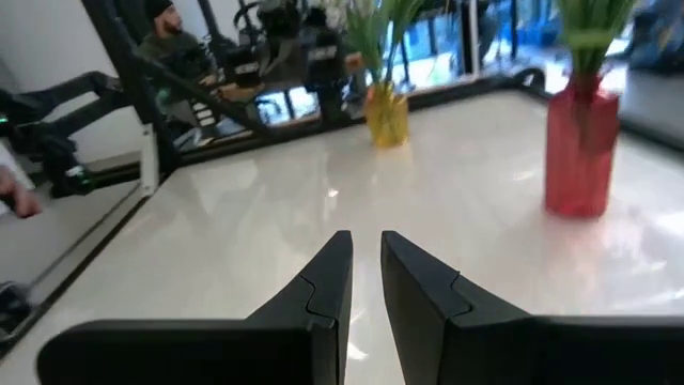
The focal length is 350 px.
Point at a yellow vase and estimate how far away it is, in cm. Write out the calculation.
Position in the image: (386, 108)
Opposite edges: (385, 84), (387, 147)
Size in pixels = √((387 - 385)² + (147 - 84)²) = 63 px
Actual size ≈ 11.6 cm
Distance from the camera = focal length × actual size / size in pixels = 350 × 11.6 / 63 = 64.4 cm
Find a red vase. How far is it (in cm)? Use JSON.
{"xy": [583, 123], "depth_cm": 30.0}
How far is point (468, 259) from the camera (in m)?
0.334
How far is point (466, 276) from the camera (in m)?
0.316
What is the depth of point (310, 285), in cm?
7.0
